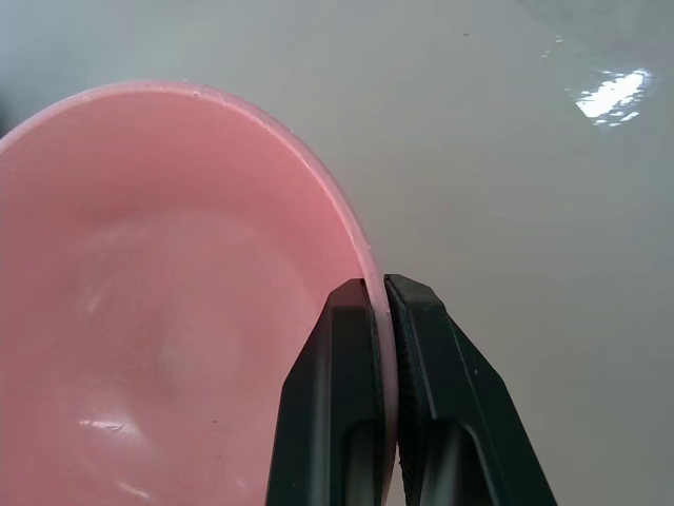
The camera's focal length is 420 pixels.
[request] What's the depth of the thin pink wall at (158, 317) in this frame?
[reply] about 13.7 cm
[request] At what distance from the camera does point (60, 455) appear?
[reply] about 13.0 cm
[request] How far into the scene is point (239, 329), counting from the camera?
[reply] about 12.8 cm
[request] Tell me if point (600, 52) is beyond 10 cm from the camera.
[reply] yes
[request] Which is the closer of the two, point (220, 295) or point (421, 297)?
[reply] point (421, 297)
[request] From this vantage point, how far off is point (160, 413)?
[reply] about 13.4 cm
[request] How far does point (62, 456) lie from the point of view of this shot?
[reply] about 13.0 cm
